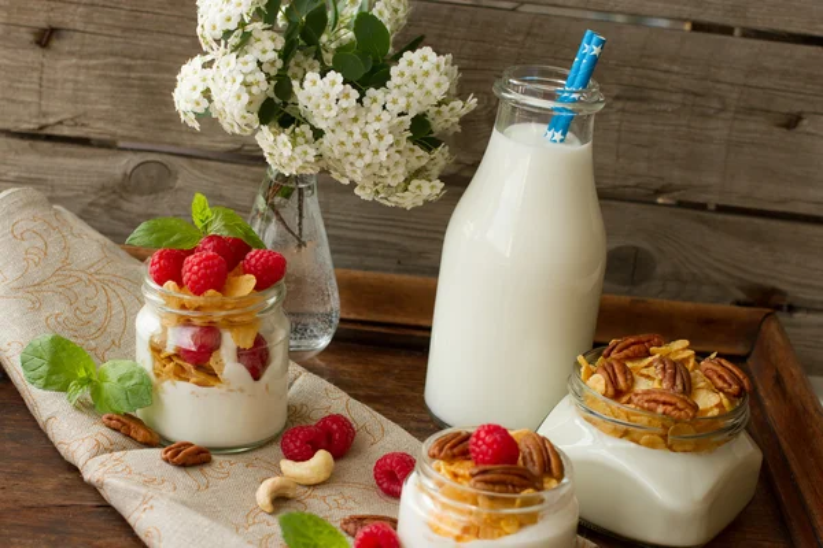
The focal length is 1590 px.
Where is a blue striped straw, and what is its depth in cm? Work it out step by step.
Position in the image: (576, 84)
Edge pixels: (552, 141), (595, 33)
Size in pixels = sqrt((595 - 552)**2 + (141 - 33)**2) = 116 px
Actual size ~ 5.8 cm
Distance from the camera = focal length * actual size / size in pixels = 1590 * 5.8 / 116 = 79.5 cm
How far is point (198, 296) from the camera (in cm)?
77.2
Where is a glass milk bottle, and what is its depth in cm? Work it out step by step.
Position in the image: (519, 260)
Edge pixels: (488, 419), (557, 69)
Size in pixels = sqrt((557 - 488)**2 + (419 - 69)**2) = 357 px
Actual size ~ 18.2 cm
Distance from the camera = focal length * actual size / size in pixels = 1590 * 18.2 / 357 = 81.1 cm
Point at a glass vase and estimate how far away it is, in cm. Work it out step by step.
Position in the image: (303, 256)
Edge pixels: (281, 173), (320, 351)
Size in pixels = sqrt((320 - 281)**2 + (351 - 173)**2) = 182 px
Actual size ~ 10.2 cm
Distance from the camera = focal length * actual size / size in pixels = 1590 * 10.2 / 182 = 89.1 cm
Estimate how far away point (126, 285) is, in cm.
89.1
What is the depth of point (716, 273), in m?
1.001
